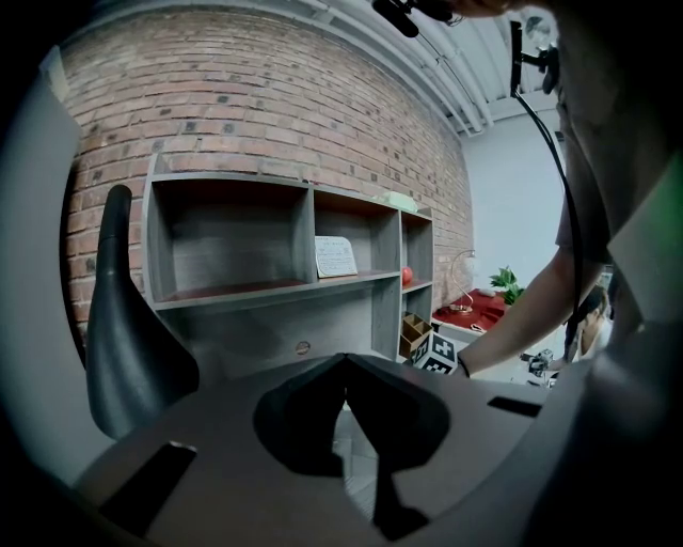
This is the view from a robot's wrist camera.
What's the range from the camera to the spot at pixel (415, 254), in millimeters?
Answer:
About 716 millimeters.
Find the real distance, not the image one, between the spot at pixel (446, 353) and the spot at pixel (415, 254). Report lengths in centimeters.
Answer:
About 54.7 centimeters.
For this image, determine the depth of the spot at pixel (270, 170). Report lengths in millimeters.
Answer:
About 396 millimeters.
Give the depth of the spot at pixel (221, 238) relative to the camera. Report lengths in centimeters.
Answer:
About 34.1 centimeters.
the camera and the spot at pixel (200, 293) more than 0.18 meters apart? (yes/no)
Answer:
Yes.
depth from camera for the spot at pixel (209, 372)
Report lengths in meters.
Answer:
About 0.320 meters.
